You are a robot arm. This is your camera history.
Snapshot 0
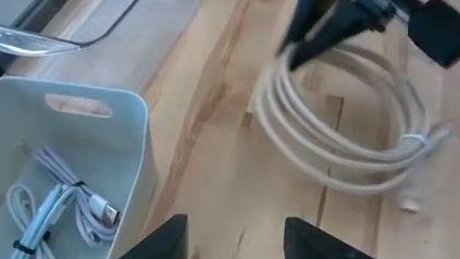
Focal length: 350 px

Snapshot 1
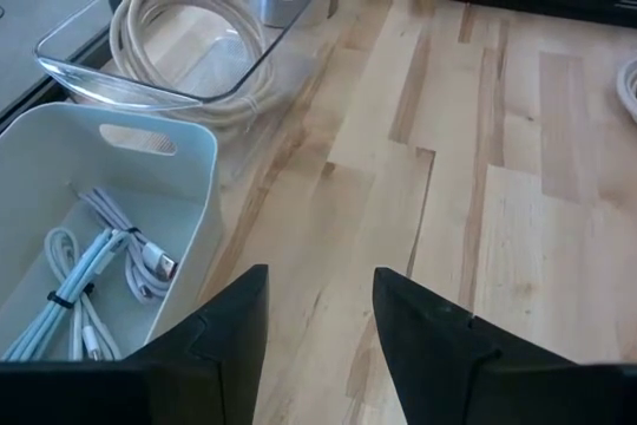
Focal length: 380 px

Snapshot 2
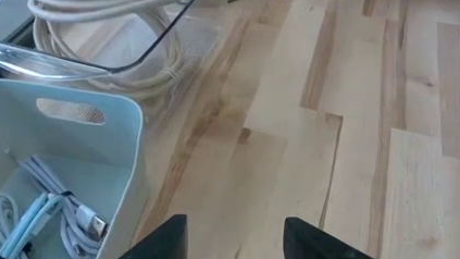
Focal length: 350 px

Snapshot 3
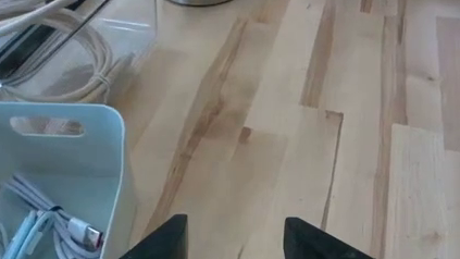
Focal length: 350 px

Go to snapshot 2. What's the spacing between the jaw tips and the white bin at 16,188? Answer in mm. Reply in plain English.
Straight-line range from the fingertips to the white bin at 16,188: 245 mm.

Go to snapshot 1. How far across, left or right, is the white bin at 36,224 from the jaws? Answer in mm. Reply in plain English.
The horizontal offset in the image from the tool tip to the white bin at 36,224 is 187 mm left.

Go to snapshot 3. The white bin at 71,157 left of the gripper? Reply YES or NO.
YES

